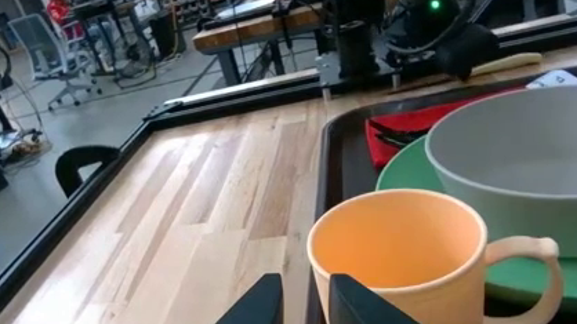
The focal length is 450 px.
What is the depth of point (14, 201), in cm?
318.1
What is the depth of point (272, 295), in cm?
9.1
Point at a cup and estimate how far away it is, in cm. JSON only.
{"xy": [401, 237], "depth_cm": 25.3}
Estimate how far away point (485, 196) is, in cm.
26.6
